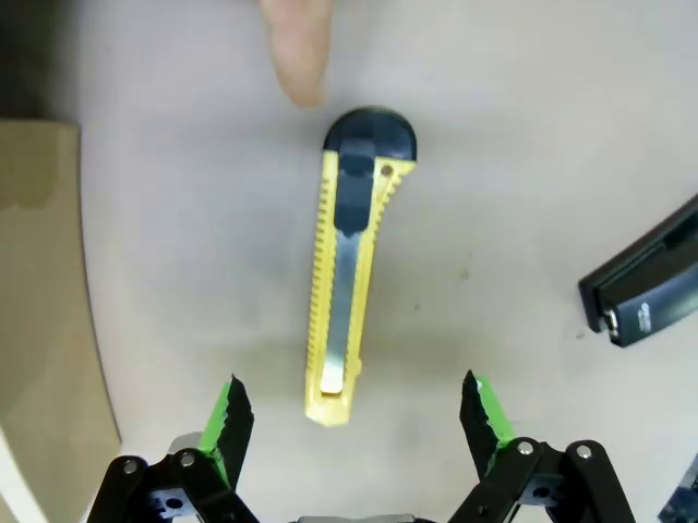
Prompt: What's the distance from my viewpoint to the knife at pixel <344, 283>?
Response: I'd say 16.5 centimetres.

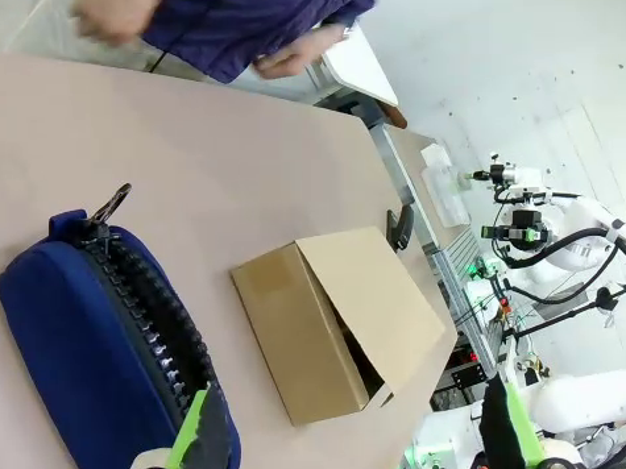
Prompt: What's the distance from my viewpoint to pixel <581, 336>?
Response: I'd say 319.1 centimetres.

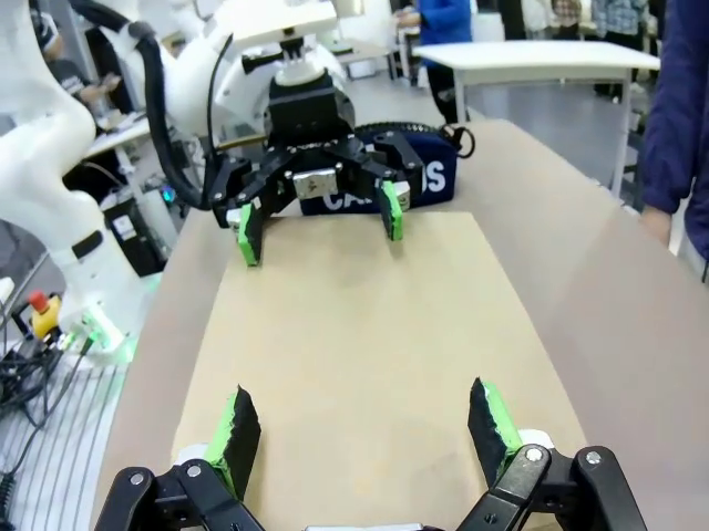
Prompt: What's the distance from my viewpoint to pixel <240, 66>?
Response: I'd say 30.6 centimetres.

